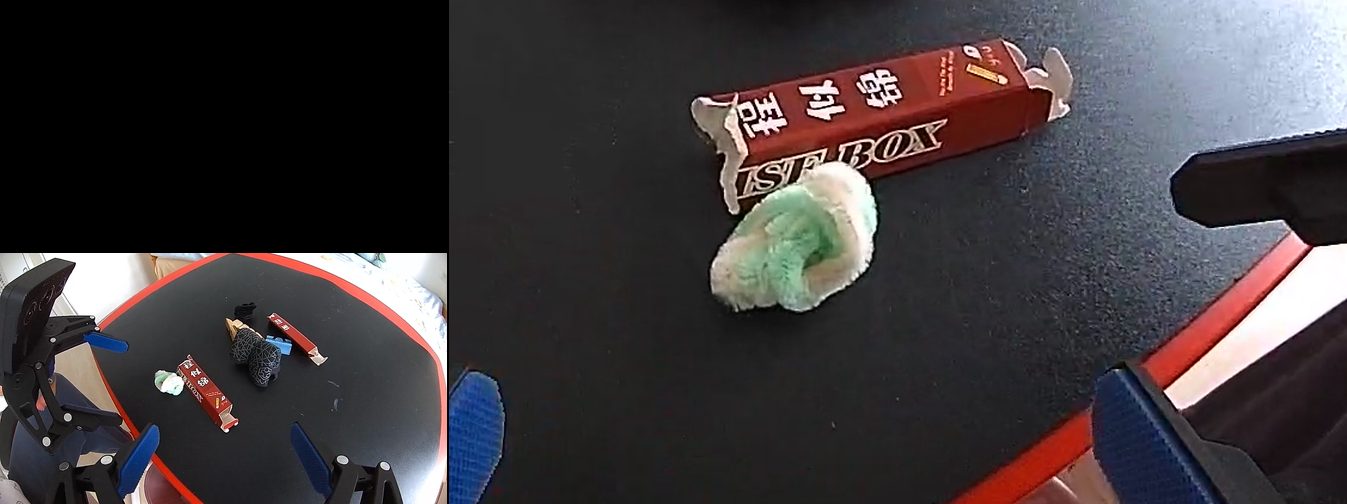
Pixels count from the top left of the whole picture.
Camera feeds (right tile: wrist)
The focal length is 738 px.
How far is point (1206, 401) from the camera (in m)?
0.424
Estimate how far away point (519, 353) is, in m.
0.143
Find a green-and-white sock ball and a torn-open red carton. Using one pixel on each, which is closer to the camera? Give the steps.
Green-and-white sock ball: pixel (796, 257), depth ≈ 14.3 cm
Torn-open red carton: pixel (885, 119), depth ≈ 16.3 cm
Depths: 14.3 < 16.3
Closer: green-and-white sock ball
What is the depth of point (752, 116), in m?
0.159
